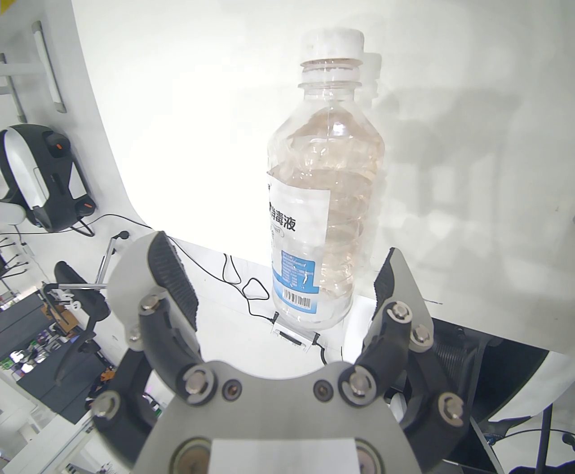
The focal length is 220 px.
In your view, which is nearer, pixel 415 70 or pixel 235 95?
pixel 415 70

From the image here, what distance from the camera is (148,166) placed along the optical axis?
240mm

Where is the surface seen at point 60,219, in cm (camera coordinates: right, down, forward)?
(-145.0, -12.7, 132.7)

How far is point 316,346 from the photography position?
4.158 ft

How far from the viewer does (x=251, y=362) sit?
1684 millimetres

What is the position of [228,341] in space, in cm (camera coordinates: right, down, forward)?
(-40.0, 80.5, 166.0)

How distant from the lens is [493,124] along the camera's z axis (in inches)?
4.27

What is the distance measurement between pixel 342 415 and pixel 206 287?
1.48 meters

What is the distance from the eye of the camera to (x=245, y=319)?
4.658ft

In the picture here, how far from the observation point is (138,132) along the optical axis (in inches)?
8.68

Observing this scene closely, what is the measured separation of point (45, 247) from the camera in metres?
2.40

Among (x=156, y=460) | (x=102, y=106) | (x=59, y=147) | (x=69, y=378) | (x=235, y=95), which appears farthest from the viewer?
(x=69, y=378)

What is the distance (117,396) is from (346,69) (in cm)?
14.4

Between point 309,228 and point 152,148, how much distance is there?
20.9 centimetres

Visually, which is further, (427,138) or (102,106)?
(102,106)

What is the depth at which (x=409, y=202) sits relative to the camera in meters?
0.15

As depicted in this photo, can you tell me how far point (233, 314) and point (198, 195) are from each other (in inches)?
53.44

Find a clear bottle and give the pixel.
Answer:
(323, 201)
